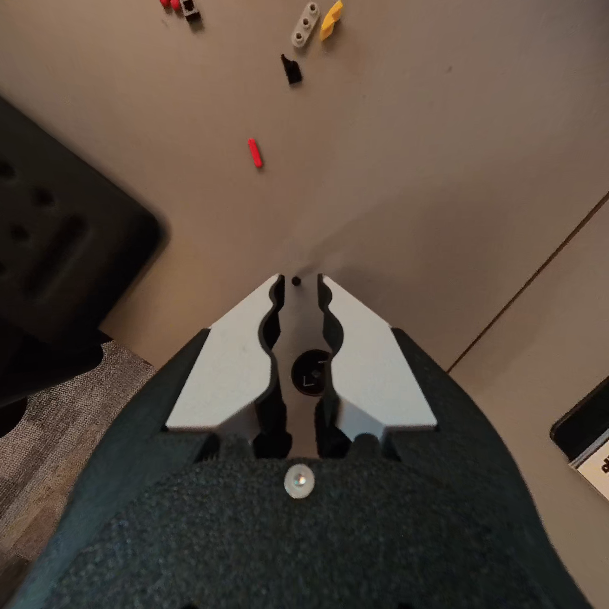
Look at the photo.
Query: When you look at this photo, can you tell me which of the two, the point at (337,368) or the point at (406,319), is positioned farther away from the camera that took it?
Result: The point at (406,319), I'd say.
Query: The point at (207,340) nearer to the lens than the point at (195,96)? Return a boolean.
Result: True
Query: Say which is nearer to the lens: the point at (147,31) or the point at (187,592).
Result: Going with the point at (187,592).
